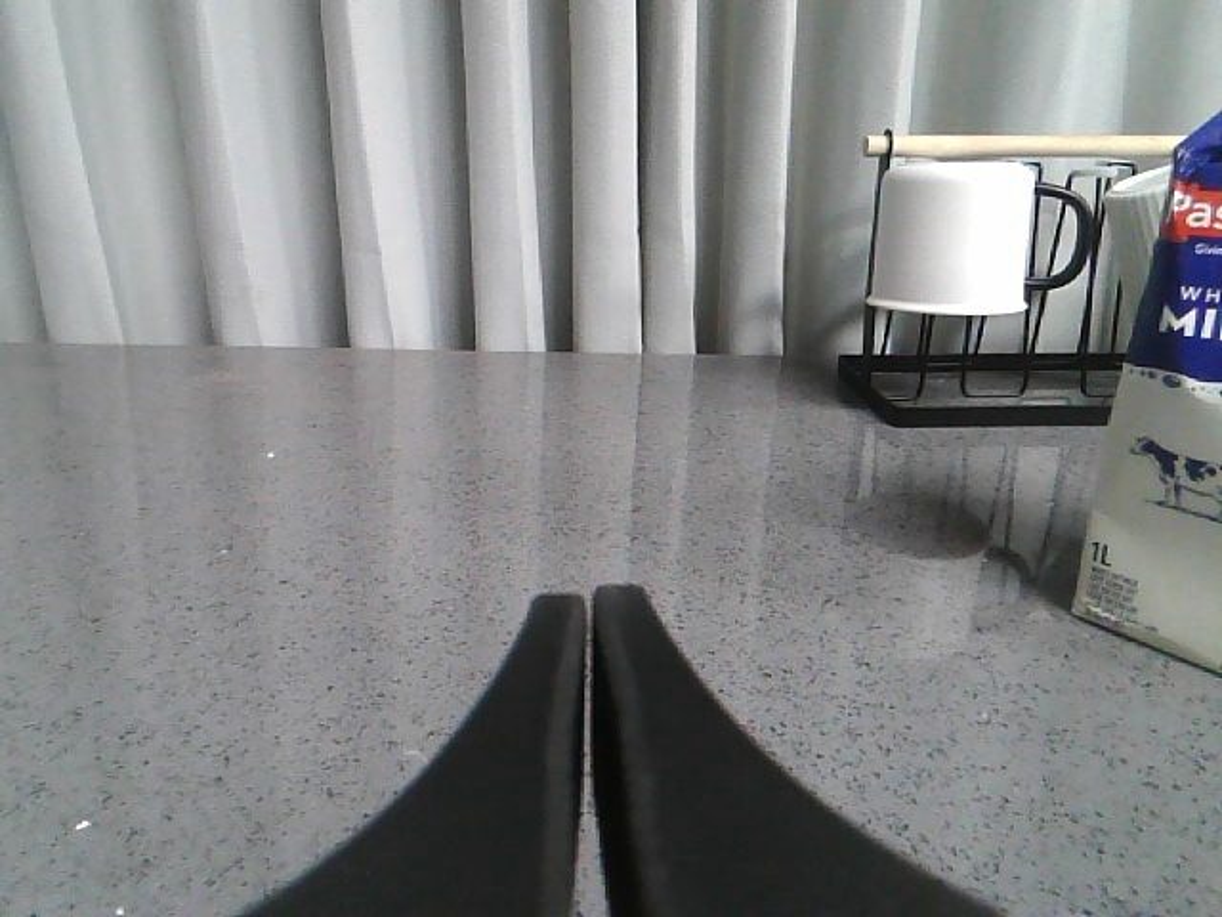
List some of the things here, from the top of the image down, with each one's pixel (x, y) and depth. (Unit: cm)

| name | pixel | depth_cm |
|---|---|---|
| white curtain | [485, 174] | 73.8 |
| white enamel mug | [951, 237] | 55.6 |
| black metal rack | [900, 369] | 70.1 |
| blue and white carton | [1152, 566] | 35.2 |

